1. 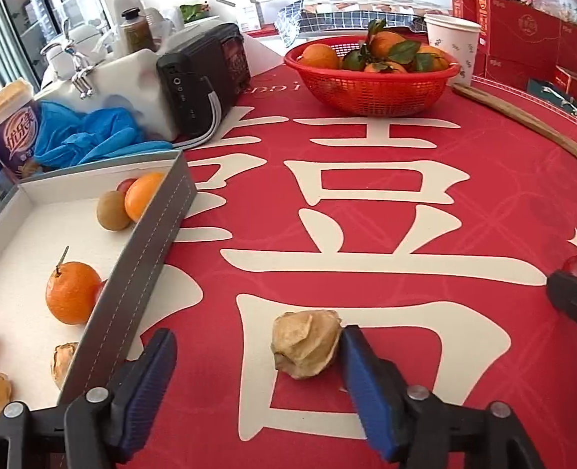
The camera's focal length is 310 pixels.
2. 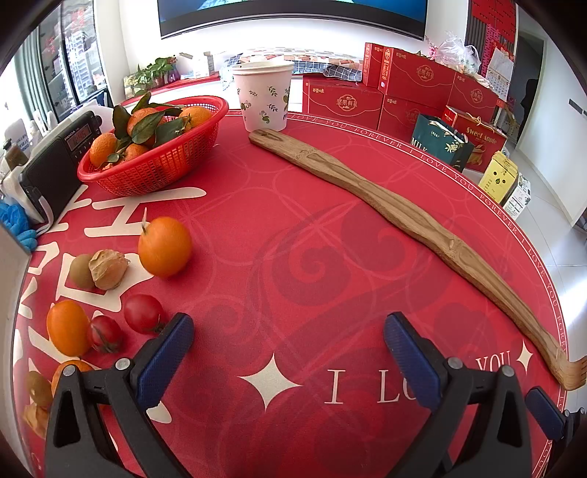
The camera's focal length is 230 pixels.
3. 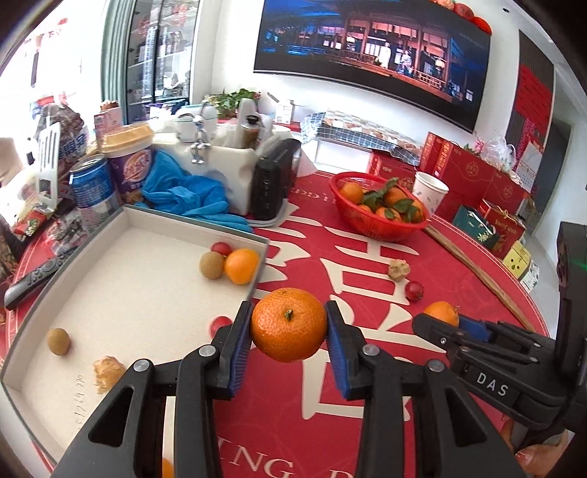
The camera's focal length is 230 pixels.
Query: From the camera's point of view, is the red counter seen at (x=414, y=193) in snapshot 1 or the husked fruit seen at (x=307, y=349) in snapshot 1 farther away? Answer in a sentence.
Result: It would be the red counter.
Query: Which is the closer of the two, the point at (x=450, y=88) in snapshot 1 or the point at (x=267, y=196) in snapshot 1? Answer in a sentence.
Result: That would be the point at (x=267, y=196) in snapshot 1.
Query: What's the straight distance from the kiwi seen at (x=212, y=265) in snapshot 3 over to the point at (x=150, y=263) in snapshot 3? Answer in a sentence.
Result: The distance is about 84 millimetres.
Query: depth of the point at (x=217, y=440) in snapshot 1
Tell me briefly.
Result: About 101 millimetres from the camera.
